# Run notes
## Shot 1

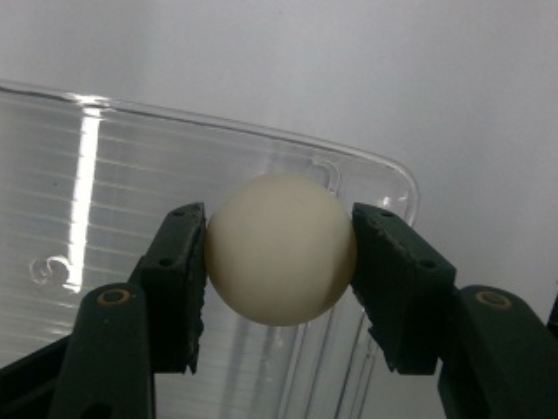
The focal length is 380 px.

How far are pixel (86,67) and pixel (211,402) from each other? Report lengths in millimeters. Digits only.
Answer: 181
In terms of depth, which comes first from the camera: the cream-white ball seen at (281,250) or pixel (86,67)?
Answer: cream-white ball seen at (281,250)
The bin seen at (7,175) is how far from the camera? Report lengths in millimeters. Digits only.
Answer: 167
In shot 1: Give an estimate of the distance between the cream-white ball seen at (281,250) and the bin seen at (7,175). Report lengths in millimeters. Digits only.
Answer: 158
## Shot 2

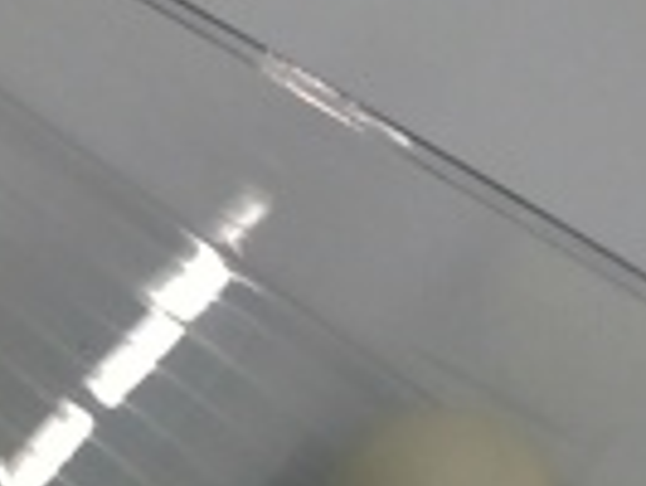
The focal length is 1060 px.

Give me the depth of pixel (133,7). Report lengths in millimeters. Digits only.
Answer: 282
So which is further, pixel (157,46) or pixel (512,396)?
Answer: pixel (157,46)
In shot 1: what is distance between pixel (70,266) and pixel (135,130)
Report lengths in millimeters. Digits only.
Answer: 75
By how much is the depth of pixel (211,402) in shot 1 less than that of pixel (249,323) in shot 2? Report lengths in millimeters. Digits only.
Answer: 36
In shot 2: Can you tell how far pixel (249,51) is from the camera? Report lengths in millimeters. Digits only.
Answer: 274
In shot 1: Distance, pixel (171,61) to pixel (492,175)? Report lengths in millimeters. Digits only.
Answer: 162
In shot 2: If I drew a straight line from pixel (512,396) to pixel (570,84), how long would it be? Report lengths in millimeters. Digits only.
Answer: 84
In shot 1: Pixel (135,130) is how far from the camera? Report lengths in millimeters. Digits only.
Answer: 170
